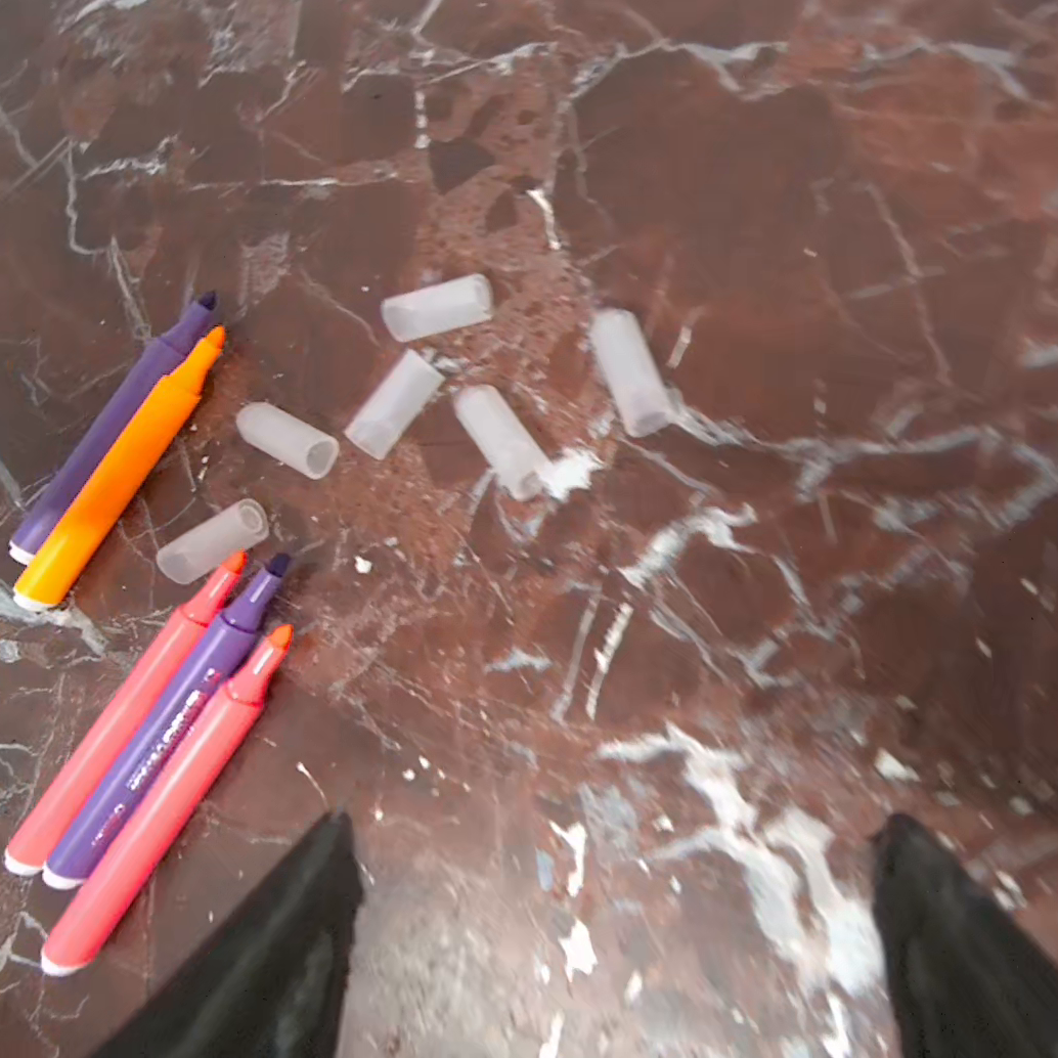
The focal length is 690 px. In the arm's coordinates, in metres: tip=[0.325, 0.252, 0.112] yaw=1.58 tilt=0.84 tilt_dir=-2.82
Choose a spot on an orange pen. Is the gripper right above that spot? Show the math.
Orange pen: at (48, 578)
Where the gripper would land: (721, 769)
Offset right in the image ≈ -0.253 m
Offset up in the image ≈ 0.058 m
Image right, in the arm's axes = (cos(yaw), sin(yaw)) = (cos(1.58), sin(1.58)) = (-0.009, 1.000)
Image up, in the arm's axes = (-sin(yaw), cos(yaw)) = (-1.000, -0.009)
Move = offset right * image right + offset up * image up = -0.253 * (-0.009, 1.000) + 0.058 * (-1.000, -0.009) = (-0.056, -0.254) m
Target = tip + move = (0.325, 0.252) + (-0.056, -0.254) = (0.269, -0.002) m
Length of the move = sqrt((-0.056)^2 + (-0.254)^2) = 0.260 m
Lined up (within 0.02 m)? 0.260 >= 0.02, so no
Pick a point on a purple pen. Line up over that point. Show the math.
Purple pen: at (171, 348)
Where the gripper would land: (721, 769)
Offset right in the image ≈ -0.210 m
Offset up in the image ≈ 0.142 m
Image right, in the arm's axes = (cos(yaw), sin(yaw)) = (cos(1.58), sin(1.58)) = (-0.009, 1.000)
Image up, in the arm's axes = (-sin(yaw), cos(yaw)) = (-1.000, -0.009)
Move = offset right * image right + offset up * image up = -0.210 * (-0.009, 1.000) + 0.142 * (-1.000, -0.009) = (-0.140, -0.211) m
Target = tip + move = (0.325, 0.252) + (-0.140, -0.211) = (0.185, 0.041) m
Length of the move = sqrt((-0.140)^2 + (-0.211)^2) = 0.253 m
Lined up before moving (within 0.02 m)? 0.253 >= 0.02, so no
